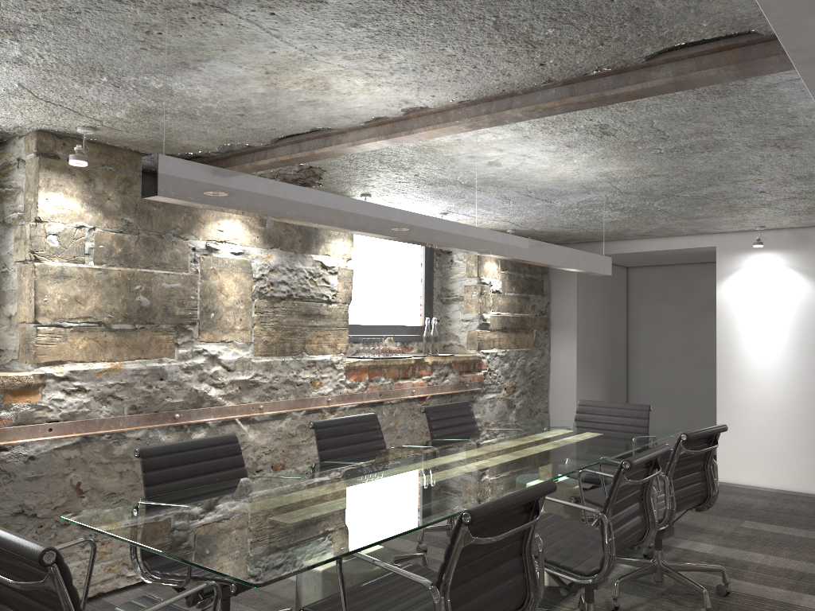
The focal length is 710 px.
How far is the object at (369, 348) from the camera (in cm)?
507.8
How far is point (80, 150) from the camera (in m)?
3.06
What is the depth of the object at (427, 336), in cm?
554.5
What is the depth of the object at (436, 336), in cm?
561.9
